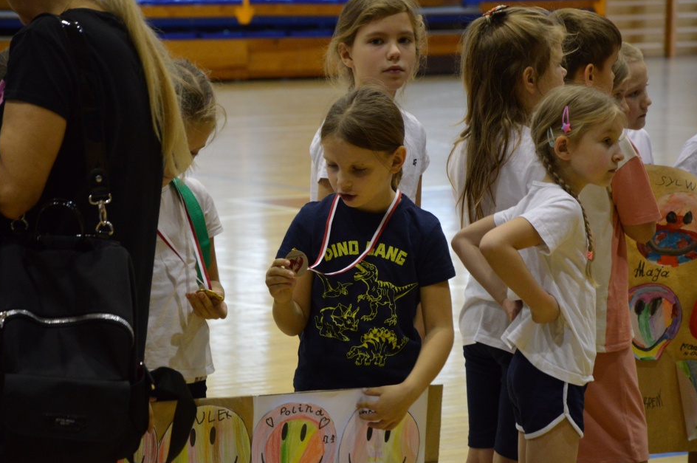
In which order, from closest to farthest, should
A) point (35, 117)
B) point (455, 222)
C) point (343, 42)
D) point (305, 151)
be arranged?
1. point (35, 117)
2. point (343, 42)
3. point (455, 222)
4. point (305, 151)

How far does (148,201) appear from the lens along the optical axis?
313cm

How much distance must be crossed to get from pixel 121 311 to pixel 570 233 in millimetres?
1443

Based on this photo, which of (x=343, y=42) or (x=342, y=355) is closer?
(x=342, y=355)

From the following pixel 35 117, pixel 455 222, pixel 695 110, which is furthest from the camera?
pixel 695 110

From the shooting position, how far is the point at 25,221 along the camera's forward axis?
2865mm

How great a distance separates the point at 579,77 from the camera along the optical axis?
520 centimetres

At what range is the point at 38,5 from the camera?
9.89 feet

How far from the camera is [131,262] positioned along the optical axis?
115 inches

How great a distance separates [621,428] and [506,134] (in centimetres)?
78

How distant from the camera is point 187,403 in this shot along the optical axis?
3227mm

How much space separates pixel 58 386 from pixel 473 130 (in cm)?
213

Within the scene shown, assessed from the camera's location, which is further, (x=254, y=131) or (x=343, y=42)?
(x=254, y=131)

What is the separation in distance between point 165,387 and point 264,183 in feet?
41.9

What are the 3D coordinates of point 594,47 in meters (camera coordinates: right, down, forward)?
(0.70, -0.52, 5.13)

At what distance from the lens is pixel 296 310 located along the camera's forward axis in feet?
13.3

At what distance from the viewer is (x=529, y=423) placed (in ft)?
13.1

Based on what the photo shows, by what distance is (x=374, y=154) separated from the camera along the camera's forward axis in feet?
13.3

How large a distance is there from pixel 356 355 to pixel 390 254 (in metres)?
0.24

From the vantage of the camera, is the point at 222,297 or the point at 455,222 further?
the point at 455,222

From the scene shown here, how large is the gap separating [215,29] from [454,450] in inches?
1190

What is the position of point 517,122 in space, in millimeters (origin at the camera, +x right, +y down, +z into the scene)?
(431, -276, 4625)

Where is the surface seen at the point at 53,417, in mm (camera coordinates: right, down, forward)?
(-446, 281, 2748)
